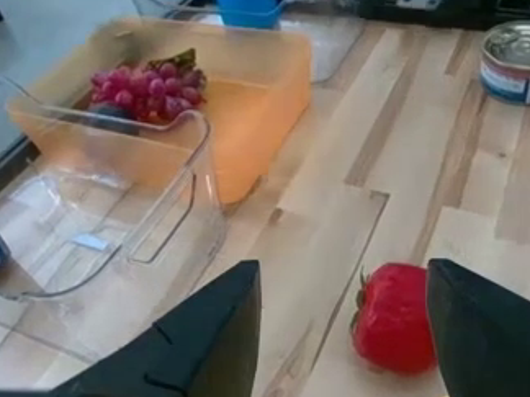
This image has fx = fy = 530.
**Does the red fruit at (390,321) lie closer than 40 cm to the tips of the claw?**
yes

